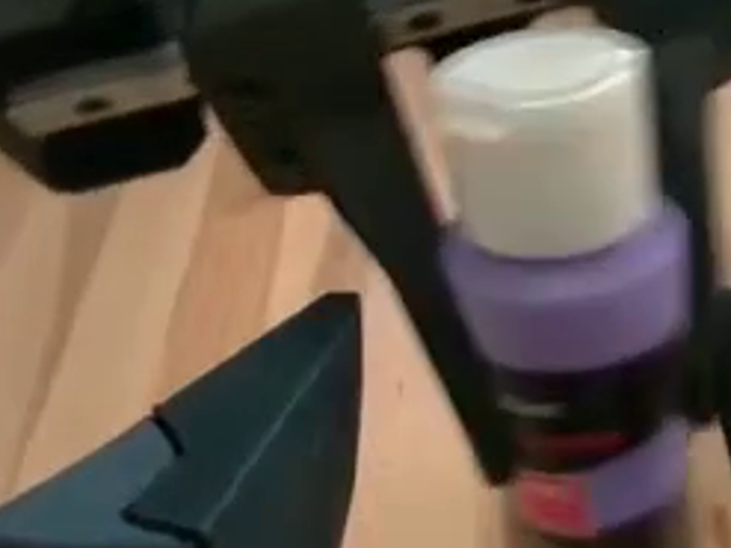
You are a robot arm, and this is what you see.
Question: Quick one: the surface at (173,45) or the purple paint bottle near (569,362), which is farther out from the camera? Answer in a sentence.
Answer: Of the purple paint bottle near (569,362) and the surface at (173,45), the one sitting further away is the surface at (173,45).

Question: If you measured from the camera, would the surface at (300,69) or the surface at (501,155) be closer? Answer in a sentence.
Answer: In the comparison between the surface at (300,69) and the surface at (501,155), the closer to the camera is the surface at (501,155).

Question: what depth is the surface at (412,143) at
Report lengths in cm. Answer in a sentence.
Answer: The surface at (412,143) appears at a camera distance of 15 cm.

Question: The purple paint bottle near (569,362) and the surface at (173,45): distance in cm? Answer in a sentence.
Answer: The distance separating the purple paint bottle near (569,362) and the surface at (173,45) is roughly 9 cm.

